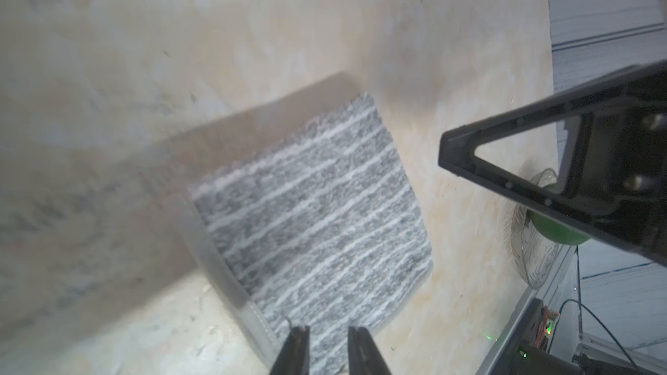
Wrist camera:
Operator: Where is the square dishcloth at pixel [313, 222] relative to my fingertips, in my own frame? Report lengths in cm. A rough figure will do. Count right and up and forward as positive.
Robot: 0, 2, 4
